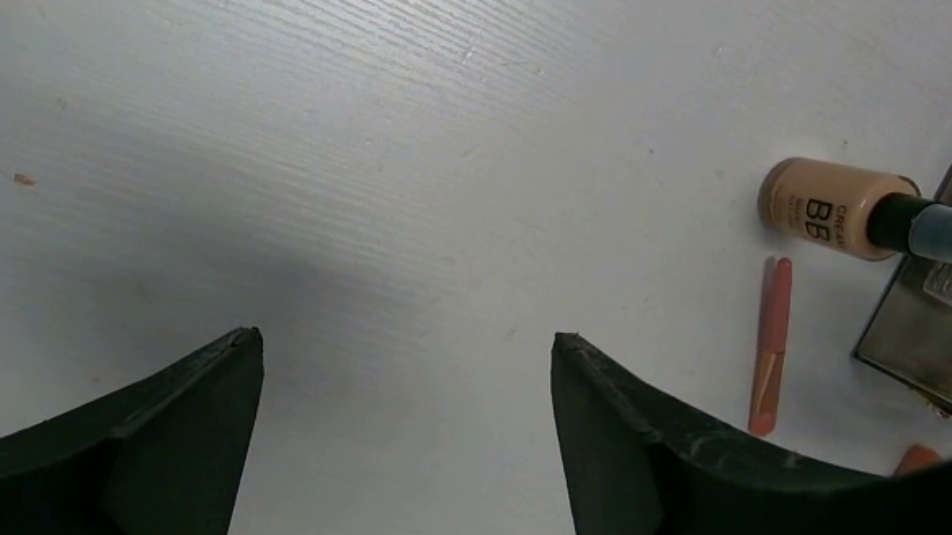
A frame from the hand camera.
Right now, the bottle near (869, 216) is 22 cm from the gripper tips.
